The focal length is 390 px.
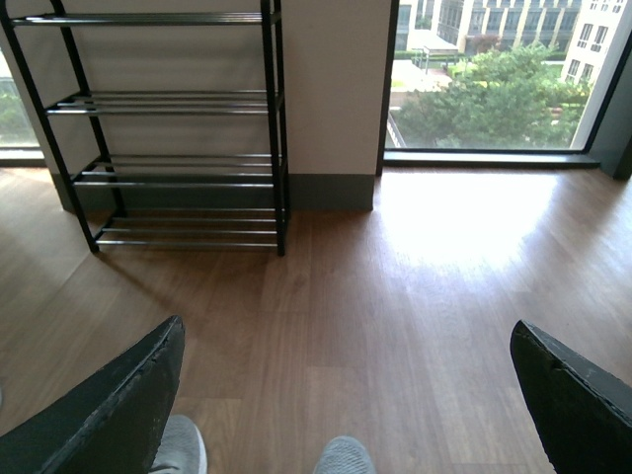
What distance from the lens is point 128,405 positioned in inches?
2.88

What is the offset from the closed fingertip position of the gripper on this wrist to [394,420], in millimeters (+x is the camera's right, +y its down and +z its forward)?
(117, 262, 524)

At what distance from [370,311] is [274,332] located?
0.674 feet

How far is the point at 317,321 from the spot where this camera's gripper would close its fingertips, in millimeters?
716

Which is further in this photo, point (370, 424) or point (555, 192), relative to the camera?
point (555, 192)

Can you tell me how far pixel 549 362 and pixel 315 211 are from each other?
1.12 meters

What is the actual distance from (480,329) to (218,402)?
0.51m

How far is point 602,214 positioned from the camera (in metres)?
1.17

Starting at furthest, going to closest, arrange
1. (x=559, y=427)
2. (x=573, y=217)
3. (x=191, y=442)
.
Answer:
(x=573, y=217)
(x=191, y=442)
(x=559, y=427)

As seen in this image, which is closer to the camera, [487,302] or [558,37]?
[487,302]

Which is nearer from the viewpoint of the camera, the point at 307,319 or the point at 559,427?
the point at 559,427

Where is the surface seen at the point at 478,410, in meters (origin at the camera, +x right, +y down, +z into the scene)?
(0.265, 0.275, 0.637)

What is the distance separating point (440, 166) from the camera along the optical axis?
149.4cm

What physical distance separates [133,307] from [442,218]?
0.85 m

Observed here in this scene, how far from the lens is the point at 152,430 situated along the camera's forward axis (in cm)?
8.3

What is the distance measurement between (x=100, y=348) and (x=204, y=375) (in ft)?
0.72

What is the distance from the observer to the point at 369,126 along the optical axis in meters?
1.05

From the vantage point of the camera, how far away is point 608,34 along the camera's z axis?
1298 mm

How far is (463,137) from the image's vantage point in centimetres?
150.1

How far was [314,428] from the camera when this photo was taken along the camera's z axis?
614 mm

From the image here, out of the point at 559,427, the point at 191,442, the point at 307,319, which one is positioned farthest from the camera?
the point at 307,319

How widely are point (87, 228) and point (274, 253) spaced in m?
0.49

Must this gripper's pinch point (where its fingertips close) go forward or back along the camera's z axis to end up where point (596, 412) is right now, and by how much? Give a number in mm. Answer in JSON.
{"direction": "back", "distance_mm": 29}

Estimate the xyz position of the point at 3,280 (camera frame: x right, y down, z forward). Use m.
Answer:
(-0.731, 0.092, 0.911)

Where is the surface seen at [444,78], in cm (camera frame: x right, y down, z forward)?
(45.6, -57.9, 138.7)

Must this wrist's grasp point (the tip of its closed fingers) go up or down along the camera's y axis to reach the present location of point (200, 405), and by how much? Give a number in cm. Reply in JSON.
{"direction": "down", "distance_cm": 24.8}

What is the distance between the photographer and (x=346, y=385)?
67.7 centimetres
